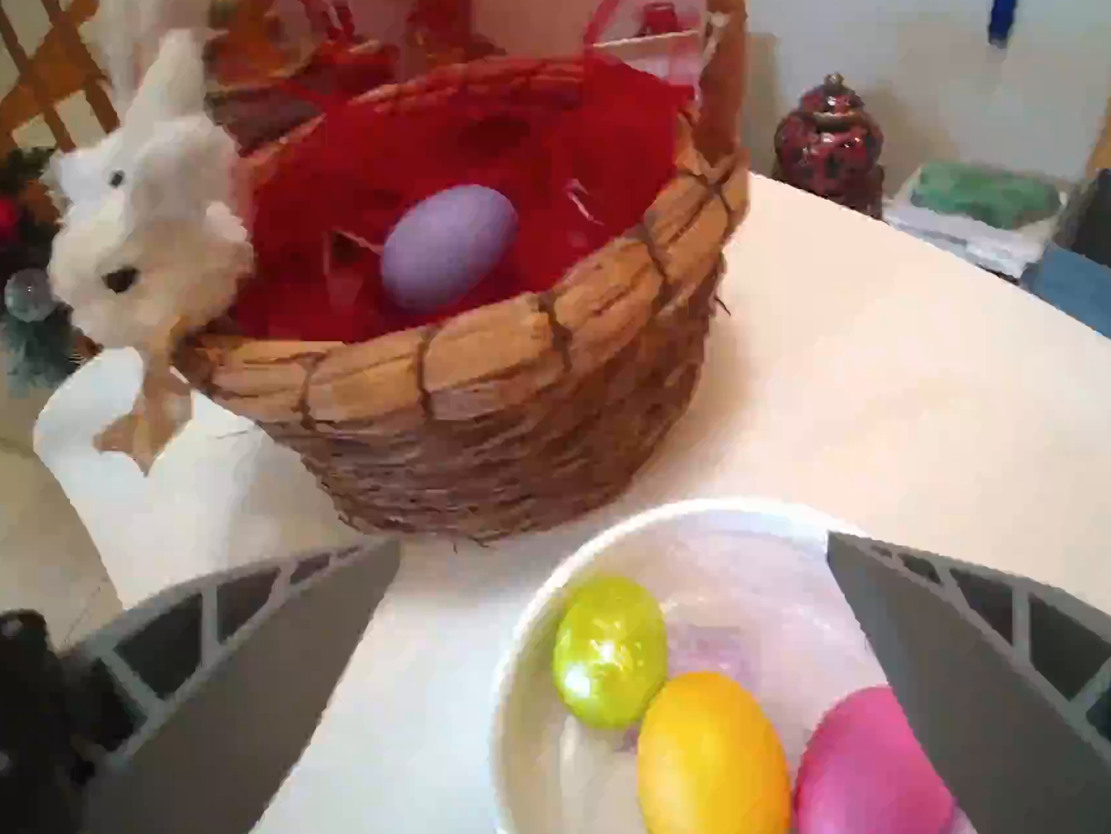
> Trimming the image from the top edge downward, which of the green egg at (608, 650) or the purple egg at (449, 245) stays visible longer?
the green egg
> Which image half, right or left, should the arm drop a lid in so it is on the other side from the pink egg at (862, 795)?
left
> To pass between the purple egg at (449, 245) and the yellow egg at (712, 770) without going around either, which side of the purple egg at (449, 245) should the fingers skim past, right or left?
right
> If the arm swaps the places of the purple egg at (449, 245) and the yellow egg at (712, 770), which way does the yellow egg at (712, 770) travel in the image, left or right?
left
